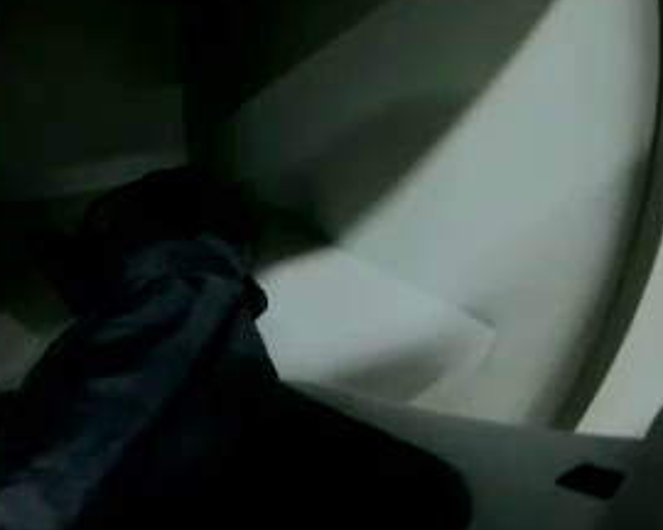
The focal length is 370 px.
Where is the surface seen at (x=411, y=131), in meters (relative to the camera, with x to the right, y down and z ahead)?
(0.044, -0.067, 0.196)

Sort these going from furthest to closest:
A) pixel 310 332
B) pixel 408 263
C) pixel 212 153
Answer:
pixel 212 153 > pixel 408 263 > pixel 310 332

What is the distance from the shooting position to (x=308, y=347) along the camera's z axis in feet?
0.535

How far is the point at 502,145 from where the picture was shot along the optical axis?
166mm

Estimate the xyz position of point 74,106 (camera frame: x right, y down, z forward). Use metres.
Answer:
(-0.244, -0.157, 0.282)

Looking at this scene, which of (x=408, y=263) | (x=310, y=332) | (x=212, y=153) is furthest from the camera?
(x=212, y=153)

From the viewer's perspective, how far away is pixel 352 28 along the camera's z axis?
19.8cm

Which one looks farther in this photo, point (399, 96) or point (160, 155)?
point (160, 155)

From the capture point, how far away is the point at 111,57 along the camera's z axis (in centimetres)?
28.9

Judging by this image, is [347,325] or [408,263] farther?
[408,263]

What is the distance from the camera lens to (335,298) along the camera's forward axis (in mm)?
201

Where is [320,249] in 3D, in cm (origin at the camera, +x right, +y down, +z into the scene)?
(-0.7, -1.0, 24.8)

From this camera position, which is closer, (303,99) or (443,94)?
(443,94)

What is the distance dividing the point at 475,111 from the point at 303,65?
12.4 centimetres

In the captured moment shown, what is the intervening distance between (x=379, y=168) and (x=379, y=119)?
2.8cm

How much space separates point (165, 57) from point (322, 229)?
0.858ft

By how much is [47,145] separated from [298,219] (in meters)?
0.261

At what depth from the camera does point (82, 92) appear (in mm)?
282

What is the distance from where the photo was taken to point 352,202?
242mm

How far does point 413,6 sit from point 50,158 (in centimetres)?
34.3

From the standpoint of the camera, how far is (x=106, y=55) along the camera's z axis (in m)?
0.285

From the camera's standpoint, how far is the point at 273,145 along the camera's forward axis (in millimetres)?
284

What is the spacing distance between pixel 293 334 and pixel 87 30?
34.7cm
